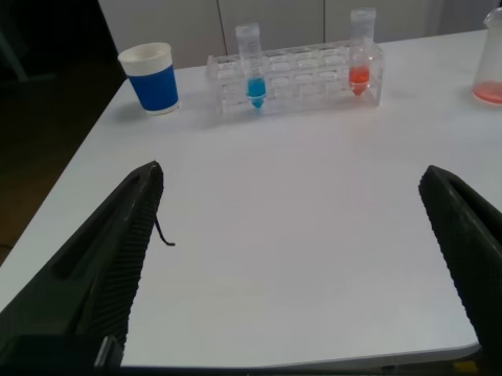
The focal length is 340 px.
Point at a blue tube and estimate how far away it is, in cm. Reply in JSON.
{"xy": [251, 73], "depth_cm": 46.6}
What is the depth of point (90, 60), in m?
3.18
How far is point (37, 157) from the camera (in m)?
2.02
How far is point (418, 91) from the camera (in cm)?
49.7
